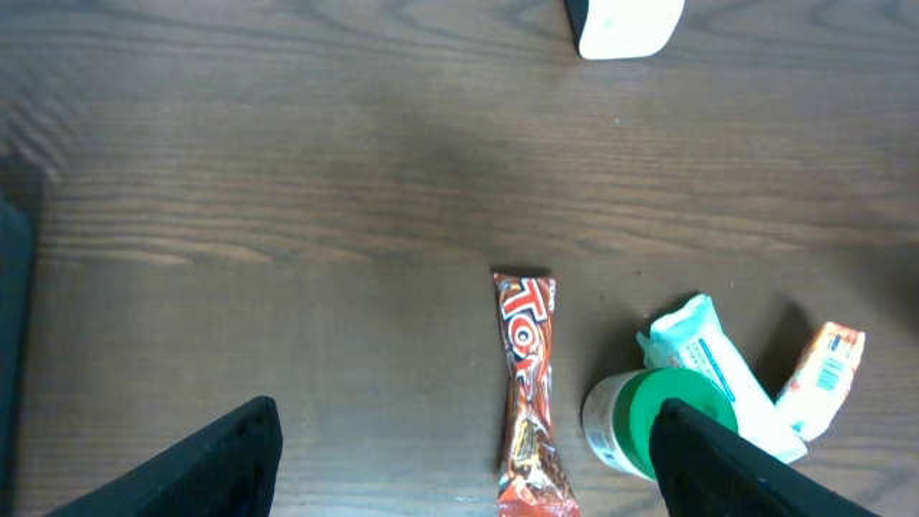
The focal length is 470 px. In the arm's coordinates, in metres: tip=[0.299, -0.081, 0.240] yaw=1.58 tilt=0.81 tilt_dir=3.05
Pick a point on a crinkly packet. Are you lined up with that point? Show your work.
Crinkly packet: at (534, 490)
Going straight down, the gripper lands at: (420, 425)
Error right in the image: about 0.073 m
Error up in the image: about -0.038 m
Image right, in the arm's axes = (cos(yaw), sin(yaw)) = (cos(1.58), sin(1.58)) = (-0.009, 1.000)
Image up, in the arm's axes = (-sin(yaw), cos(yaw)) = (-1.000, -0.009)
Move = error right * image right + error up * image up = 0.073 * (-0.009, 1.000) + (-0.038) * (-1.000, -0.009) = (0.037, 0.073) m
New position = tip + move = (0.299, -0.081) + (0.037, 0.073) = (0.336, -0.008) m
Length of the move = sqrt(0.037^2 + 0.073^2) = 0.082 m
Lined up (within 0.02 m)? 0.082 >= 0.02, so no
